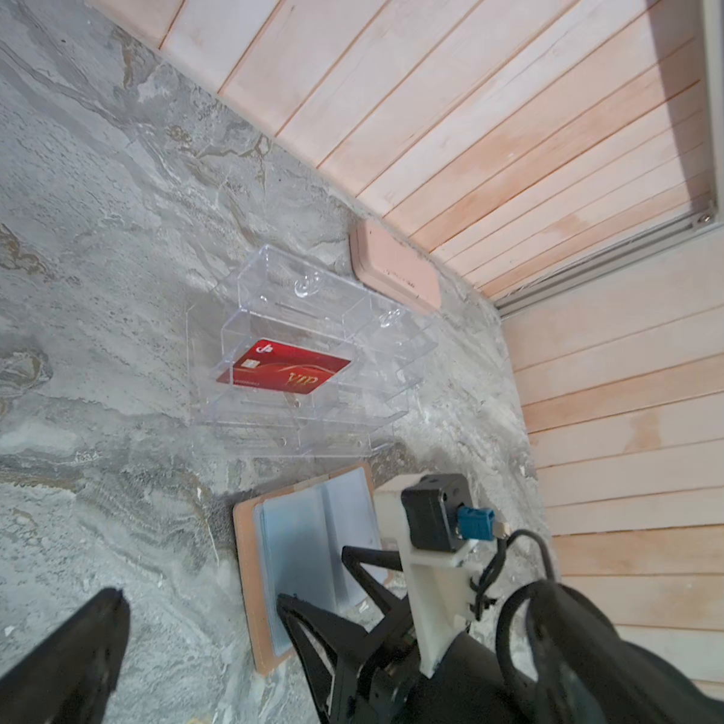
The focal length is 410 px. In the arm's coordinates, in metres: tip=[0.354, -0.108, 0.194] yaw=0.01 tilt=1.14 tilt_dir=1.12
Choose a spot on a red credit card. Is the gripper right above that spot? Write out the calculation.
Red credit card: at (285, 368)
Where the gripper would land: (85, 600)
Gap right in the picture ≈ 0.076 m
Gap up in the picture ≈ 0.132 m
Picture right, in the arm's axes = (cos(yaw), sin(yaw)) = (cos(0.01), sin(0.01)) = (1.000, 0.010)
Picture up, in the arm's axes = (-sin(yaw), cos(yaw)) = (-0.010, 1.000)
Move = gap right · picture right + gap up · picture up = 0.076 · (1.000, 0.010) + 0.132 · (-0.010, 1.000) = (0.075, 0.133) m
New position = tip + move = (0.354, -0.108) + (0.075, 0.133) = (0.429, 0.025) m
Distance to move = √(0.075² + 0.133²) = 0.153 m
Lined up (within 0.02 m)? 0.153 ≥ 0.02, so no
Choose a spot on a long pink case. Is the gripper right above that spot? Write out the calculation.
Long pink case: at (390, 267)
Where the gripper would land: (85, 600)
Gap right in the picture ≈ 0.240 m
Gap up in the picture ≈ 0.325 m
Picture right, in the arm's axes = (cos(yaw), sin(yaw)) = (cos(0.01), sin(0.01)) = (1.000, 0.010)
Picture up, in the arm's axes = (-sin(yaw), cos(yaw)) = (-0.010, 1.000)
Move = gap right · picture right + gap up · picture up = 0.240 · (1.000, 0.010) + 0.325 · (-0.010, 1.000) = (0.237, 0.327) m
New position = tip + move = (0.354, -0.108) + (0.237, 0.327) = (0.591, 0.219) m
Distance to move = √(0.237² + 0.327²) = 0.404 m
Lined up (within 0.02 m)? 0.404 ≥ 0.02, so no
